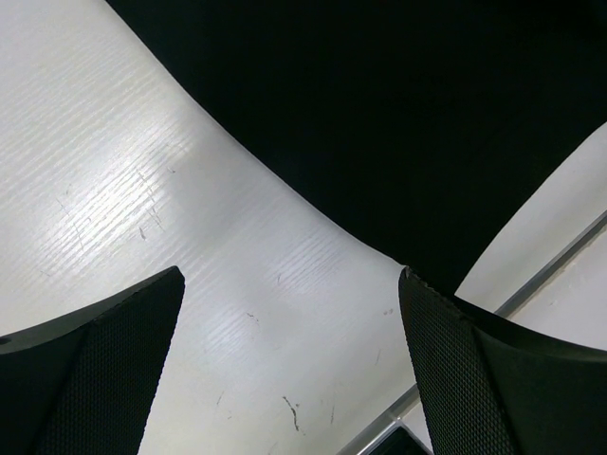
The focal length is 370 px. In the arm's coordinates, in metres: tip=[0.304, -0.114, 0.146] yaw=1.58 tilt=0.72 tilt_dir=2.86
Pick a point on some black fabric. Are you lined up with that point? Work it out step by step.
Black fabric: at (415, 118)
Where the gripper would land if it went straight down: (253, 217)
Error right in the picture ≈ 0.127 m
Error up in the picture ≈ 0.074 m
Picture right, in the arm's axes = (cos(yaw), sin(yaw)) = (cos(1.58), sin(1.58)) = (-0.009, 1.000)
Picture up, in the arm's axes = (-sin(yaw), cos(yaw)) = (-1.000, -0.009)
Move = error right * picture right + error up * picture up = 0.127 * (-0.009, 1.000) + 0.074 * (-1.000, -0.009) = (-0.075, 0.126) m
New position = tip + move = (0.304, -0.114) + (-0.075, 0.126) = (0.229, 0.012) m
Distance to move = sqrt((-0.075)^2 + 0.126^2) = 0.147 m
Lined up (within 0.02 m)? 0.147 >= 0.02, so no
